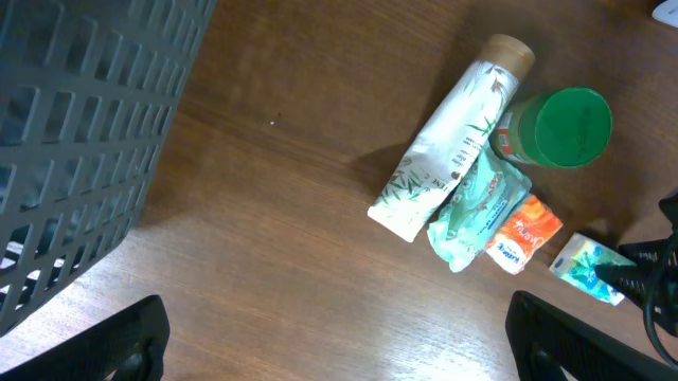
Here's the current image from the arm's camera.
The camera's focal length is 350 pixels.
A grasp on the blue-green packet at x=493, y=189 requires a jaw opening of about 57 millimeters.
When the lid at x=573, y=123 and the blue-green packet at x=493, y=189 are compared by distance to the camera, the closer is the lid.
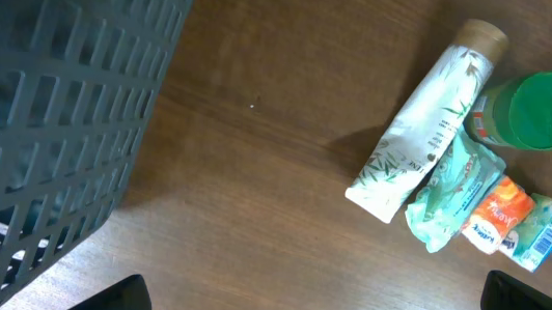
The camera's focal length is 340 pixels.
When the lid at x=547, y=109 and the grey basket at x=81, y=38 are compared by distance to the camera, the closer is the grey basket.
